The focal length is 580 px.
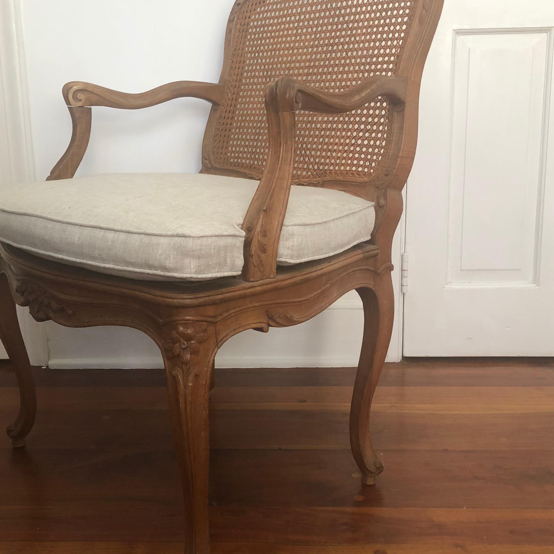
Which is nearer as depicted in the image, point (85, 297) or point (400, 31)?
point (85, 297)

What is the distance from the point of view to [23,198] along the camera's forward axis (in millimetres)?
930

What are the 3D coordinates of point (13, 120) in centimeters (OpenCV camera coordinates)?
(-70, -41, 150)

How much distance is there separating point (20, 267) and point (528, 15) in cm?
136

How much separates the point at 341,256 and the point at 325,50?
52 cm

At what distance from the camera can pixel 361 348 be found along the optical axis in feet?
3.86

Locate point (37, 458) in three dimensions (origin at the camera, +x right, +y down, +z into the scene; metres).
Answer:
(-0.49, 0.37, 1.18)

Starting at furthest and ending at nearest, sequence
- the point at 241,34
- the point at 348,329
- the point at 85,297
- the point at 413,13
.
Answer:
the point at 348,329, the point at 241,34, the point at 413,13, the point at 85,297

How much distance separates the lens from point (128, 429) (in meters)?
1.30

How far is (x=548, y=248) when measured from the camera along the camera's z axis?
63.4 inches

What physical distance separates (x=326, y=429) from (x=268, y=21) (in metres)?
0.93

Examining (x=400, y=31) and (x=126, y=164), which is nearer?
(x=400, y=31)

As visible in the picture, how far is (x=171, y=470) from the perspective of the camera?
1132 millimetres

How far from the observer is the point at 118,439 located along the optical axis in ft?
4.10

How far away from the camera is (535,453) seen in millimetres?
1207

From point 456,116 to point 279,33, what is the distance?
552mm

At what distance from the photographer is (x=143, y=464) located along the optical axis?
1155 millimetres

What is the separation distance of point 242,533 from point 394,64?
86 centimetres

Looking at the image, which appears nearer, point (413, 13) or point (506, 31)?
point (413, 13)

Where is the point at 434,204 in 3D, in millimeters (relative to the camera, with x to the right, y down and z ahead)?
(428, -199, 1583)

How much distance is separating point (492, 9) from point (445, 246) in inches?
24.3

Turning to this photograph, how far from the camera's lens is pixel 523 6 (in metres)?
1.48

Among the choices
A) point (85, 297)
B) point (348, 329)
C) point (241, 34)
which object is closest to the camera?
point (85, 297)
